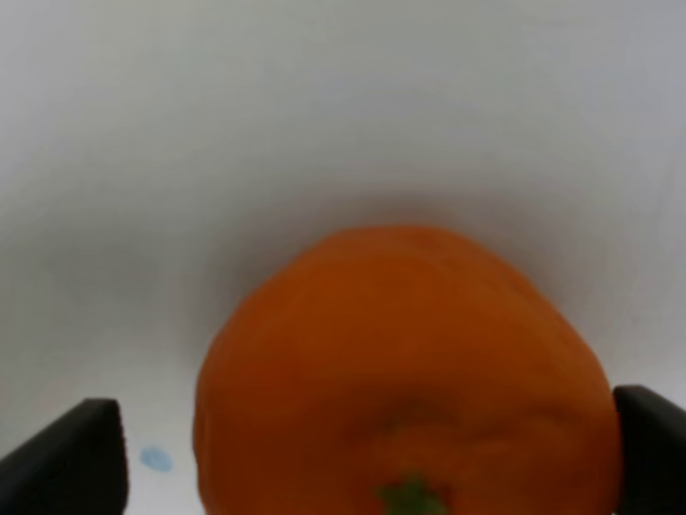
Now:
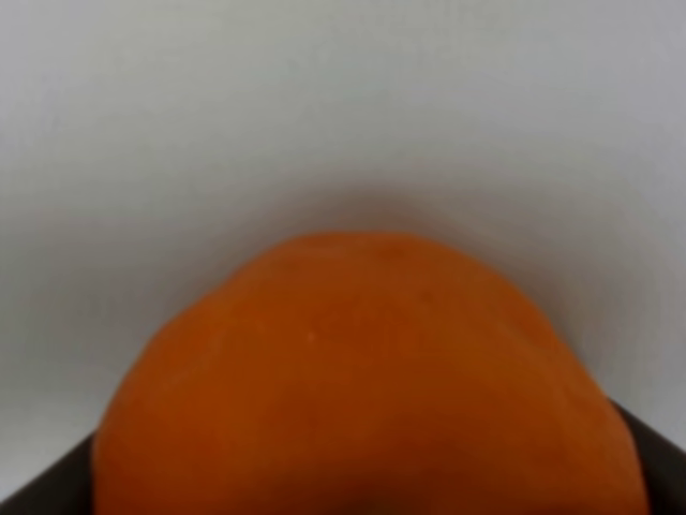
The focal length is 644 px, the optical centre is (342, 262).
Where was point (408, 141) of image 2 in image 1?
[400, 156]
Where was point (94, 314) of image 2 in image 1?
[147, 299]
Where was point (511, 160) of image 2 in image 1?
[483, 171]
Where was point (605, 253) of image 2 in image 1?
[562, 247]
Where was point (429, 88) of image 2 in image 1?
[415, 115]
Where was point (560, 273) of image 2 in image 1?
[526, 264]
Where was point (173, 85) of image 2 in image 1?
[213, 114]
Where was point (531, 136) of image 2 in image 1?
[498, 152]
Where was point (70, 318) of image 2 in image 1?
[127, 302]
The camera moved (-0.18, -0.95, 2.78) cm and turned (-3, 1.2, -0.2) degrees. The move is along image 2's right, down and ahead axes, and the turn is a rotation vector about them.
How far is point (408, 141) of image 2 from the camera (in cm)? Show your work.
Match in image 1: (400, 156)
Lens distortion: small
Corrected for the turn = (400, 156) rotated by (3, -1.2, 0.2) degrees = (387, 121)
Parallax in x = 387 - 408 = -21 px
Pixels from centre = 387 - 342 = 45 px
Depth = (focal length * move right - pixels from centre * move ahead) / parallax = (644 * (-0.18) - 45 * 2.78) / (-21) = (-115.92 - 125.1) / (-21) = -241.02 / (-21) = 11.5 cm
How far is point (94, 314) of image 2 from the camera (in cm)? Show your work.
Match in image 1: (147, 299)
Lens distortion: small
Corrected for the turn = (147, 299) rotated by (3, -1.2, 0.2) degrees = (132, 265)
Parallax in y = 265 - 314 = -49 px
Pixels from centre = 265 - 262 = 3 px
Depth = (focal length * move down - pixels from centre * move ahead) / parallax = (644 * (-0.95) - 3 * 2.78) / (-49) = (-611.8 - 8.34) / (-49) = -620.14 / (-49) = 12.7 cm
